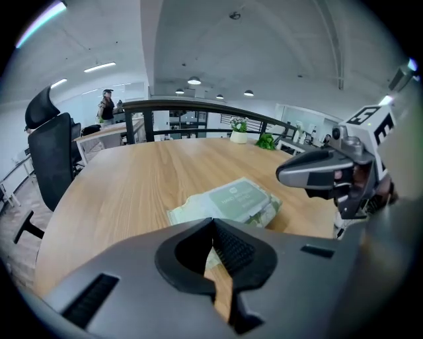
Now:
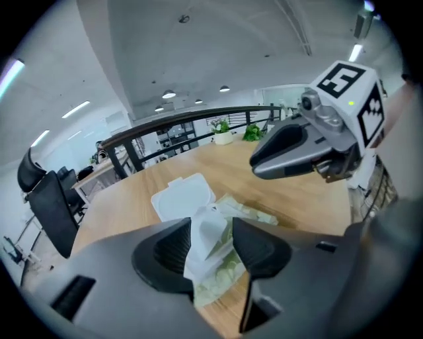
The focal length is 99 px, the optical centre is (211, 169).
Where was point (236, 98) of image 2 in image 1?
[257, 106]
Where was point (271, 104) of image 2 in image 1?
[289, 122]
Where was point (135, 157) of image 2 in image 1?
[150, 128]
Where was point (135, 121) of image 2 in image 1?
[153, 96]
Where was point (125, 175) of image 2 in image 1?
[134, 142]
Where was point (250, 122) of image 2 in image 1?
[264, 131]
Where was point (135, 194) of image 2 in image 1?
[147, 160]
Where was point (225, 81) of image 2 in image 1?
[252, 87]
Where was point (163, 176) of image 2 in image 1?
[178, 152]
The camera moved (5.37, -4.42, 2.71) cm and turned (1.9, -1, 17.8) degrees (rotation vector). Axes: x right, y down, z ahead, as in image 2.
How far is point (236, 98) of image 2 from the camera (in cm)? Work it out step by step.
In image 1: (257, 106)
Lens distortion: too large to triangulate
Estimated depth ~ 509.8 cm
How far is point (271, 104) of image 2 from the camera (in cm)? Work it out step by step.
In image 1: (289, 122)
Lens distortion: too large to triangulate
Estimated depth ~ 448.2 cm
